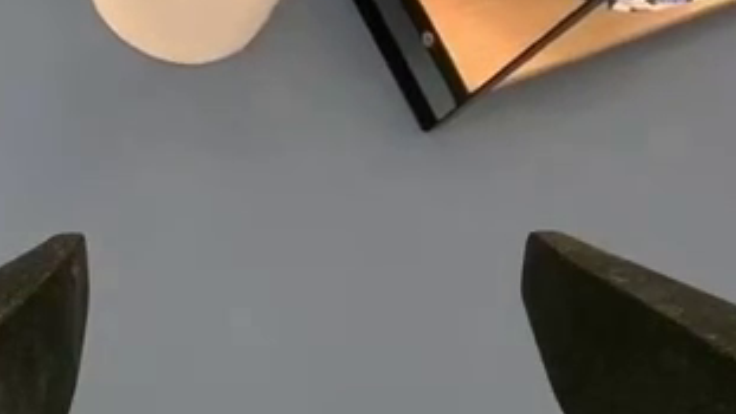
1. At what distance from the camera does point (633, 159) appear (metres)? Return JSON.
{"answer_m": 0.487}
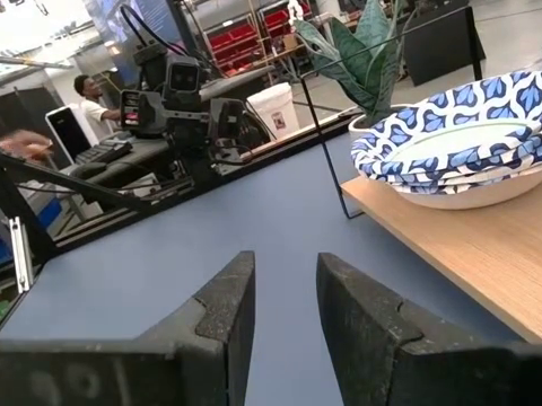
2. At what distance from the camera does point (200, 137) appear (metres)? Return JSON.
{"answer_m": 0.591}
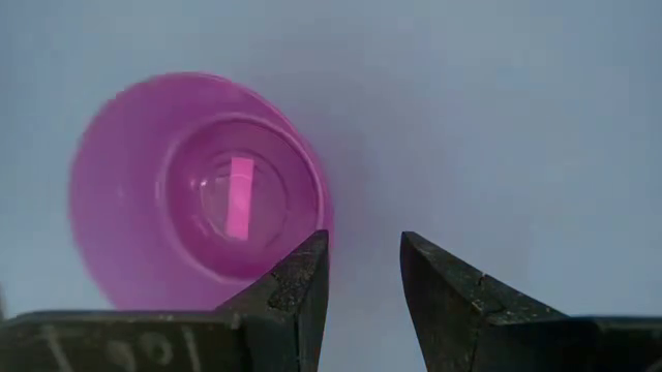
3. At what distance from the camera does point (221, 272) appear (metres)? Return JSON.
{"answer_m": 0.180}
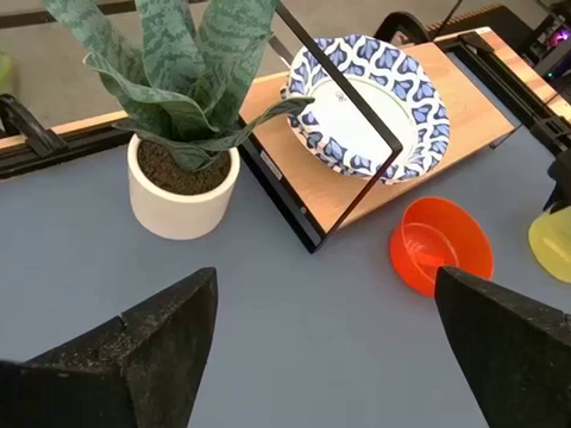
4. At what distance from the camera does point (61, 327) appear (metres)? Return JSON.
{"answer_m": 0.320}
